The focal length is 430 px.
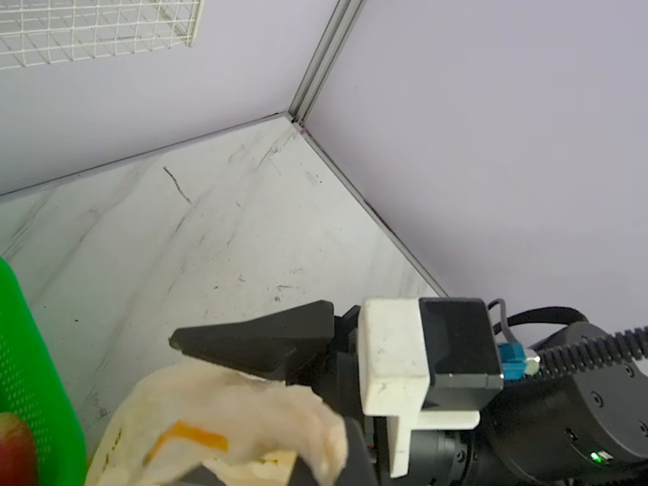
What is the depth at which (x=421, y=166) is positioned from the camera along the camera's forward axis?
744 millimetres

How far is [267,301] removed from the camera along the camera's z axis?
1.962 feet

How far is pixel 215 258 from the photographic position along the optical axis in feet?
1.96

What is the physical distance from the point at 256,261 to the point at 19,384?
0.994 ft

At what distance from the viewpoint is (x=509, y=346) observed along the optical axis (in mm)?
165

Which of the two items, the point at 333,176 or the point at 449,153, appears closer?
the point at 449,153

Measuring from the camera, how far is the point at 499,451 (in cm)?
21.8

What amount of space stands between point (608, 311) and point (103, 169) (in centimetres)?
75.3

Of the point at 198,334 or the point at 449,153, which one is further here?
the point at 449,153

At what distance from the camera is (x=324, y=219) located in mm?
726

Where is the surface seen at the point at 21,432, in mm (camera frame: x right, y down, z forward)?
(-244, 141, 368)

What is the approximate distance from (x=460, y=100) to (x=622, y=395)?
0.55 metres

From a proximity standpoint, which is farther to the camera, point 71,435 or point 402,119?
point 402,119

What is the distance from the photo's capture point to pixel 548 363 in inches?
6.58

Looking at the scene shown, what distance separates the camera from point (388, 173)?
2.603ft

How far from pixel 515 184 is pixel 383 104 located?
0.845 ft

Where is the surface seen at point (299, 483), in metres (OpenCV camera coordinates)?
(-0.004, 0.038, 0.078)

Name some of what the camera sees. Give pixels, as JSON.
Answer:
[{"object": "handle strip", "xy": [235, 402]}]
